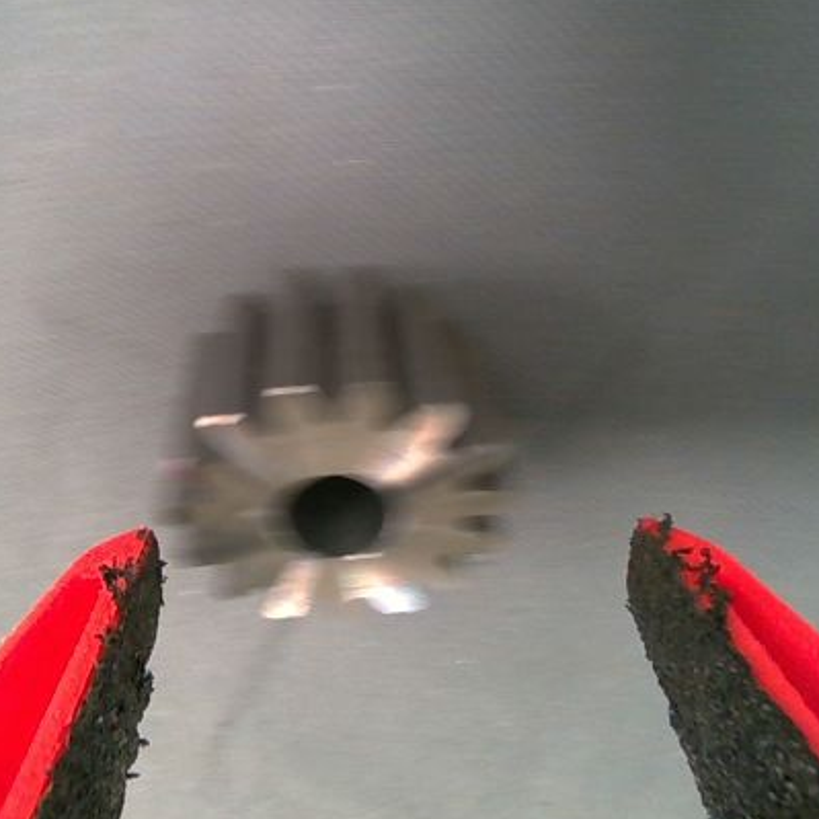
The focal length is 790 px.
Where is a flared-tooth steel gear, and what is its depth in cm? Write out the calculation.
Position in the image: (345, 452)
Opposite edges: (180, 450), (500, 436)
Apparent size = sqrt((500 - 180)**2 + (450 - 436)**2) = 320 px
Actual size ~ 3.7 cm
Distance from the camera = focal length * actual size / apparent size = 790 * 3.7 / 320 = 9.1 cm
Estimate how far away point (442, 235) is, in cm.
10.0
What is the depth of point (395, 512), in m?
0.097
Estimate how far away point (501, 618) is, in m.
0.149
